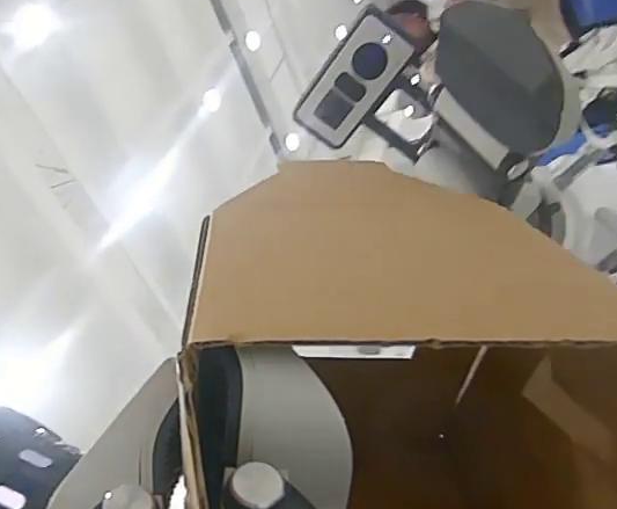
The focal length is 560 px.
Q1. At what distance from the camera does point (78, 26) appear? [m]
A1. Roughly 4.551 m.

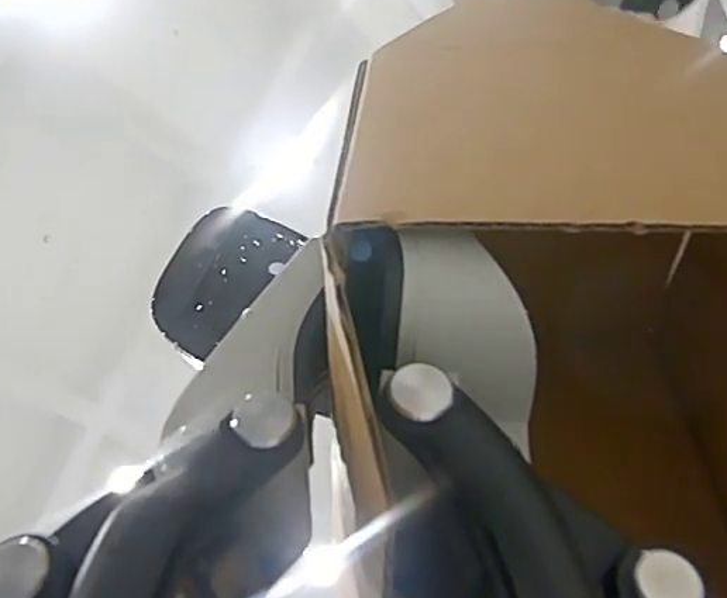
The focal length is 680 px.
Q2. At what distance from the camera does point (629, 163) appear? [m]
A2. Roughly 0.099 m.

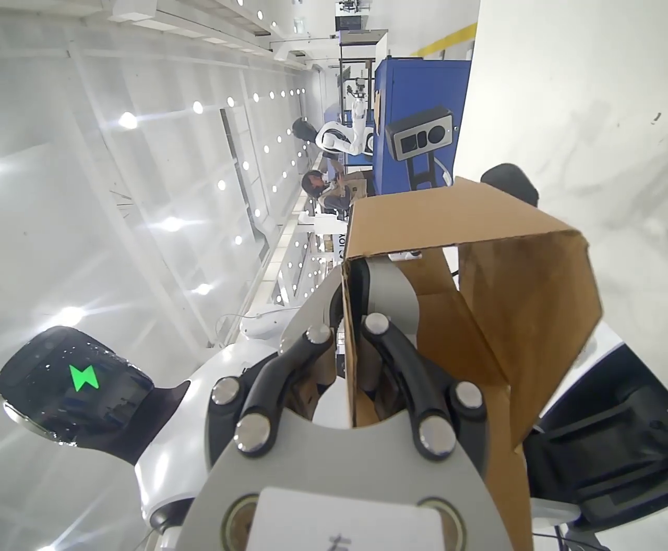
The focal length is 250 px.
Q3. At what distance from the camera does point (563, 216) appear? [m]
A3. Roughly 0.333 m.

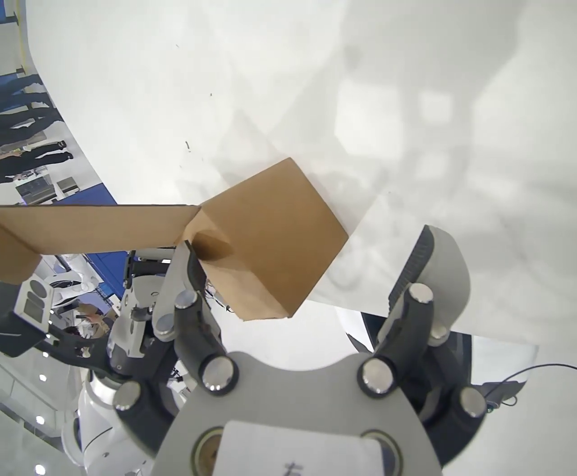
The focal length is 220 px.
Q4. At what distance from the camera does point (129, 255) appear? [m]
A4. Roughly 0.220 m.

